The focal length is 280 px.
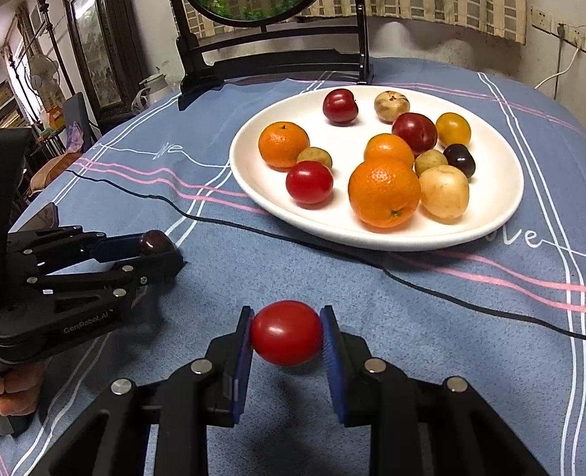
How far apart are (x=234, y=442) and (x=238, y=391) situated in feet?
0.216

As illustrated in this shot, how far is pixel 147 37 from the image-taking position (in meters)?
1.103

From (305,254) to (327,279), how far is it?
0.024 metres

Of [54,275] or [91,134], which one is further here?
[91,134]

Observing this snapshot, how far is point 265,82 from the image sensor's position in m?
0.460

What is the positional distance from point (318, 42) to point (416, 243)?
1.121m

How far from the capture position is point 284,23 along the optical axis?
0.839 meters

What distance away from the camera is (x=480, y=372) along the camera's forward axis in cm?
10.4

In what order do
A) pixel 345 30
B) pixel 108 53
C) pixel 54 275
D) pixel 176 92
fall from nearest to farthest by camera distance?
pixel 54 275 → pixel 345 30 → pixel 176 92 → pixel 108 53

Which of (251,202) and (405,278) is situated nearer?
(405,278)

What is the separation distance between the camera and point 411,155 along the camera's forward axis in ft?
0.601

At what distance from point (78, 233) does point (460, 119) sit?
34.7 cm

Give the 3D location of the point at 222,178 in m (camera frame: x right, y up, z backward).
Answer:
(-0.069, 0.058, -0.257)

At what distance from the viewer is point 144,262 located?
0.157 m

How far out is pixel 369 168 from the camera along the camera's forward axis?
0.514ft

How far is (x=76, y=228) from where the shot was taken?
16.7cm

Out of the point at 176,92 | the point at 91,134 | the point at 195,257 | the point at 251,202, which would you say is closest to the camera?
the point at 195,257

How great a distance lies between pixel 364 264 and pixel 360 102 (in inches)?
8.97

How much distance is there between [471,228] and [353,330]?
0.341 ft

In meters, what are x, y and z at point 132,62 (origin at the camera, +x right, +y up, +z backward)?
(-0.888, 0.990, -1.107)

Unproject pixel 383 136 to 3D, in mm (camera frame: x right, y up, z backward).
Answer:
(68, 77, -190)

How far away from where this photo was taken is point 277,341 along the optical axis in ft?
0.333

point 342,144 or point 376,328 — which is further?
point 342,144
